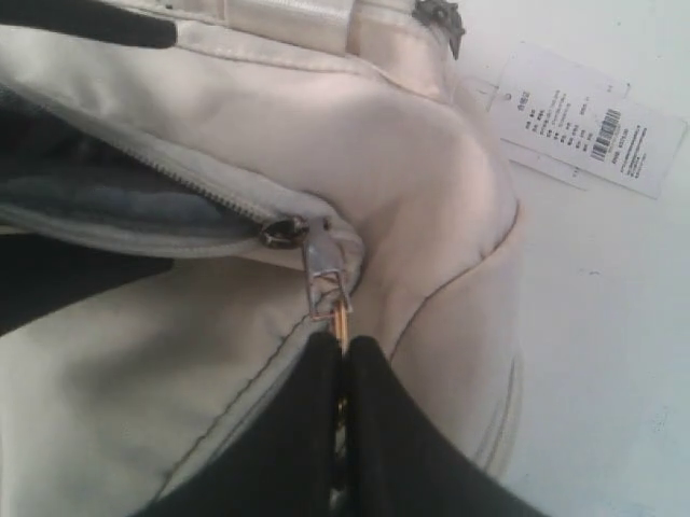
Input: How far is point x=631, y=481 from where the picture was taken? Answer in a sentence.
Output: That's 307 mm.
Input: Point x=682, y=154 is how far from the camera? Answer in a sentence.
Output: That's 309 mm.
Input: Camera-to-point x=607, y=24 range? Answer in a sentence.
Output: The camera is 314 mm from point x=607, y=24.
